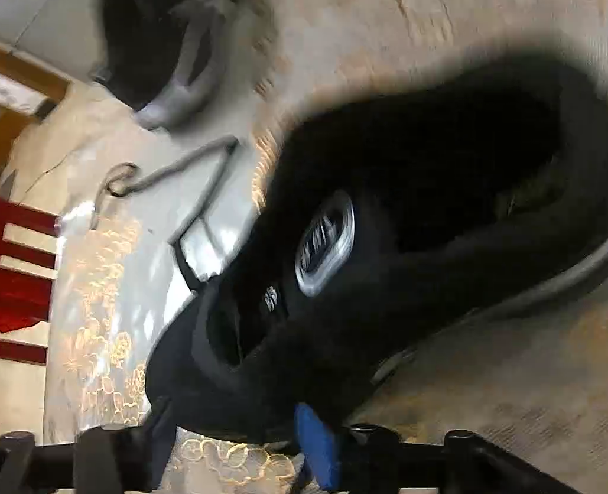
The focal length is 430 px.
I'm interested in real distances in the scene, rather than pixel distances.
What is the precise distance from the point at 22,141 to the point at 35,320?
323.5cm

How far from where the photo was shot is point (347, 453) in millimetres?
84

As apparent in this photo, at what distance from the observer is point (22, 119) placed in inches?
119.94

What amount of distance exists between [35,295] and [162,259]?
2.071 ft

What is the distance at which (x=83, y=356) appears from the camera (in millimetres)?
429

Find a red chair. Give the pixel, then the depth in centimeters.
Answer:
[2, 280], 77.5 centimeters

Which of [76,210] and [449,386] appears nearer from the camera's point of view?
[449,386]

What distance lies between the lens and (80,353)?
0.434 m

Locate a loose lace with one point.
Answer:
[185, 162]

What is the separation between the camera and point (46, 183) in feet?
8.340

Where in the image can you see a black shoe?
[445,221]

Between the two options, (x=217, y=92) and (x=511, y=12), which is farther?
(x=217, y=92)

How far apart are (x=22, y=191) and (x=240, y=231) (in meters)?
3.251

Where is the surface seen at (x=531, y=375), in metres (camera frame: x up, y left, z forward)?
(-0.062, -0.122, 0.202)

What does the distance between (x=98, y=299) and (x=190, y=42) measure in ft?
0.955

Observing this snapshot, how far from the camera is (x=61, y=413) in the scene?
423 millimetres

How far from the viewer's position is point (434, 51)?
0.307 m

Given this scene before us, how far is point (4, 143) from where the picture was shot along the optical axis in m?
3.218

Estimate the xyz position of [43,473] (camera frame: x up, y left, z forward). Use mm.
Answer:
(-45, 52, 69)

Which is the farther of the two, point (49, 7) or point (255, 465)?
point (49, 7)
